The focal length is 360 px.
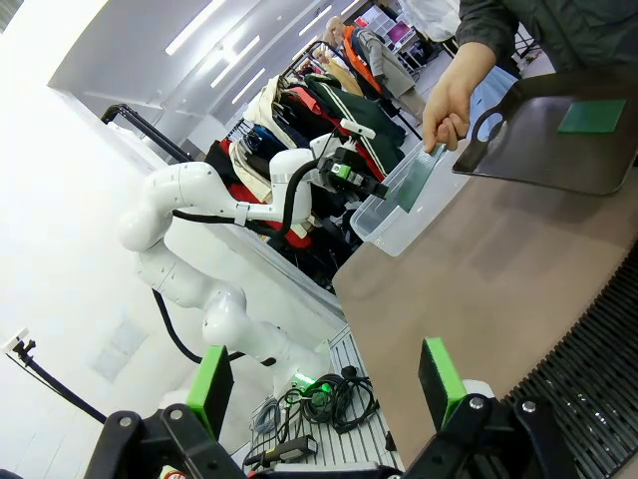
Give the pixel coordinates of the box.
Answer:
[384,214]

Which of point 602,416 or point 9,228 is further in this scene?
point 9,228

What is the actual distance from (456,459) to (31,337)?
2977mm

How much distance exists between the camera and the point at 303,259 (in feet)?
8.629

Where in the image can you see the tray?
[548, 150]

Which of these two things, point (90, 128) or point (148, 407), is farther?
point (148, 407)

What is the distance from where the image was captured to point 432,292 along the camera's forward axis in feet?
2.221

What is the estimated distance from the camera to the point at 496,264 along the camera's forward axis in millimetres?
579

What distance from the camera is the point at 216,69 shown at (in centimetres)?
460.5

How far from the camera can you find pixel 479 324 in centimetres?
52.3

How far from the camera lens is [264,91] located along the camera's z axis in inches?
77.94

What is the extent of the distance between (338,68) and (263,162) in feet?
8.896

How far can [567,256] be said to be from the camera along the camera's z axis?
45.2 cm

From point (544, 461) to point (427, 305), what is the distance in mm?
613

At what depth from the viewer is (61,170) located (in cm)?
172.0

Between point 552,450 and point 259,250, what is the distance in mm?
2260

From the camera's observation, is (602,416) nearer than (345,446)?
Yes

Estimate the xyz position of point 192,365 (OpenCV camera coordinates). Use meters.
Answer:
(-0.840, 0.786, 2.202)

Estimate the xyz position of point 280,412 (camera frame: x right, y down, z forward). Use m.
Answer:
(-0.119, 0.504, 1.016)
